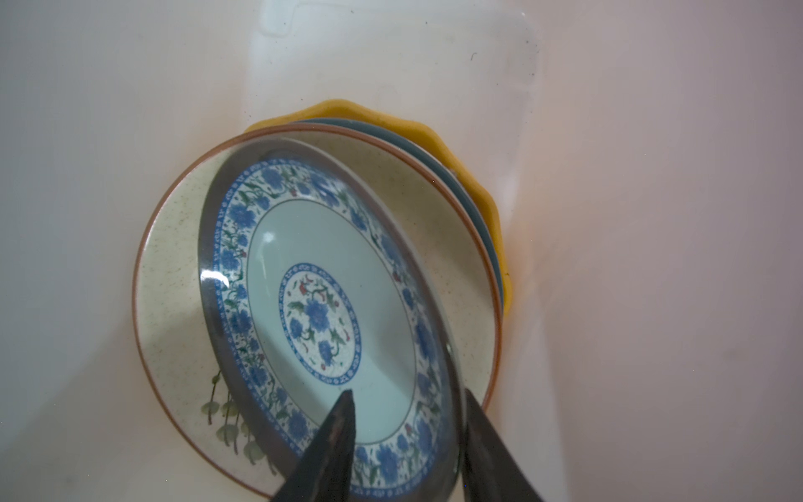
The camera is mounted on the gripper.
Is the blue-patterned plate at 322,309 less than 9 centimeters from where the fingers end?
yes
